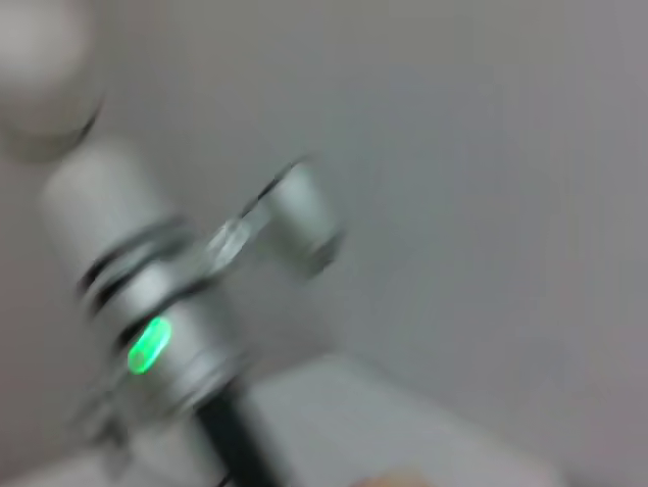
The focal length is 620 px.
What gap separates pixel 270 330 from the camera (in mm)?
961

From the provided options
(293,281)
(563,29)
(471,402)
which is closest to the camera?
(563,29)

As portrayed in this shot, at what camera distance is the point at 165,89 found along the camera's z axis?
95.4cm

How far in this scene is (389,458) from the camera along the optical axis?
642mm

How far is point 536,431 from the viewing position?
1.868ft

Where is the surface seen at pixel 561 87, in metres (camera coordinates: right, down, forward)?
(0.178, -0.117, 0.465)

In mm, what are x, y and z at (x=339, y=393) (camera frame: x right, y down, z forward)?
(20, 195, 803)

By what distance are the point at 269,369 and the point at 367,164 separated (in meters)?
0.450

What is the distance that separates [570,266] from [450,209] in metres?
0.131

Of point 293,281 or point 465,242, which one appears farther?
point 293,281

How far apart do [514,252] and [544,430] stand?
166 millimetres

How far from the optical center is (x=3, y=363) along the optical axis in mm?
932

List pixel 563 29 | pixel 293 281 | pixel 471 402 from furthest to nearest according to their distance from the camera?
1. pixel 293 281
2. pixel 471 402
3. pixel 563 29

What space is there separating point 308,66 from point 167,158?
1.396 feet

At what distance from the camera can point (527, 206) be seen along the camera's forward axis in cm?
51.4

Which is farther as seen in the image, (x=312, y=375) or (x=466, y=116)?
(x=312, y=375)

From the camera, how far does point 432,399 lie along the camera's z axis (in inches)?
27.16

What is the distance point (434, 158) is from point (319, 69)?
0.617 ft

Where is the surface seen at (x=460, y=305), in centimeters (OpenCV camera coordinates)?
(13.6, 6.2, 61.2)

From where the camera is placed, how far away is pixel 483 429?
633mm

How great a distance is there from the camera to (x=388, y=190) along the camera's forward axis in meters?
0.655

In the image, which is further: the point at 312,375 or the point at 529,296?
the point at 312,375

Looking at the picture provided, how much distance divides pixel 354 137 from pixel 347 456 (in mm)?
344
